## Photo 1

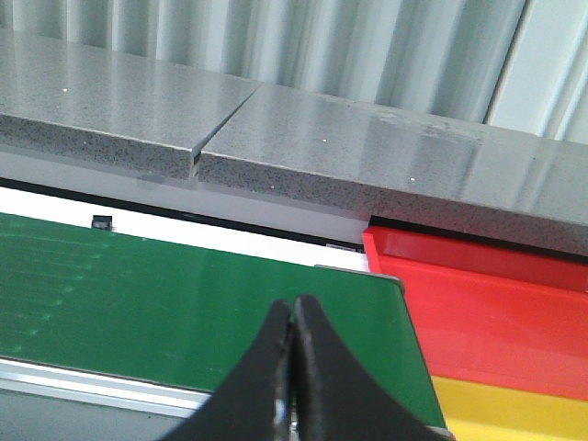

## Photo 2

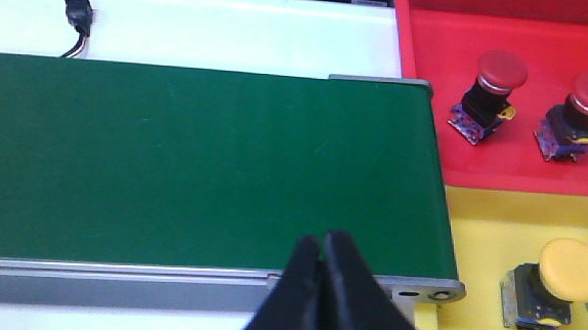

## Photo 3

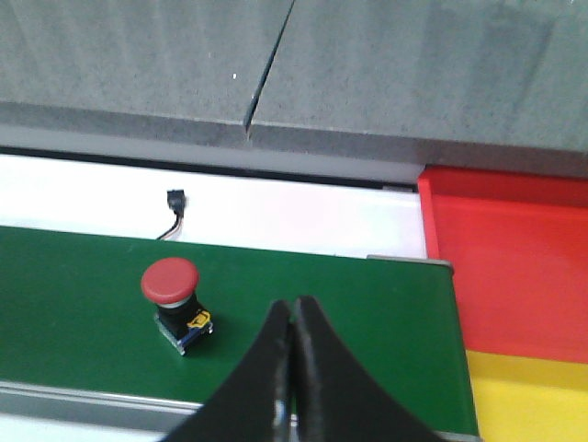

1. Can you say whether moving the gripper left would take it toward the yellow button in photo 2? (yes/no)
no
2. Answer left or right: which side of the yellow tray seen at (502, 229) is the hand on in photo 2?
left
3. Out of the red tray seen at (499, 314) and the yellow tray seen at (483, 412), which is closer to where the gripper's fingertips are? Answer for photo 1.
the yellow tray
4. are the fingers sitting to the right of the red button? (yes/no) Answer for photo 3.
yes
